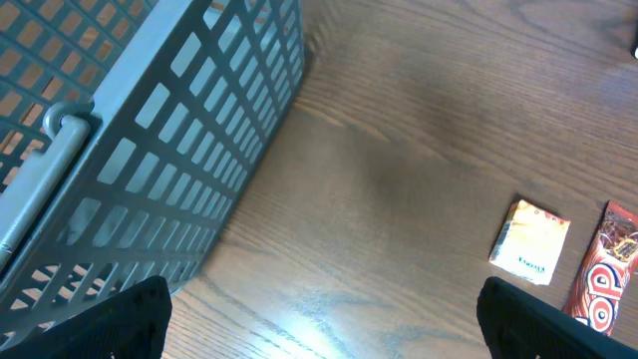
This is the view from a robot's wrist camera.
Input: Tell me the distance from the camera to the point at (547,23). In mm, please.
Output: about 429mm
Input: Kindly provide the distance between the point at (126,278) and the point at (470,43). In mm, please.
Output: about 470mm
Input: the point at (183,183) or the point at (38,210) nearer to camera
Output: the point at (38,210)
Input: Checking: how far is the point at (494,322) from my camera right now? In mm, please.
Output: about 87mm
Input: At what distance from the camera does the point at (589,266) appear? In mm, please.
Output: about 331mm
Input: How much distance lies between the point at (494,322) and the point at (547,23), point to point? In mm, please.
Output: about 494mm
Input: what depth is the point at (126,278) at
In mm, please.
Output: about 226mm
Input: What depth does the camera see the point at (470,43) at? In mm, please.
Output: about 433mm
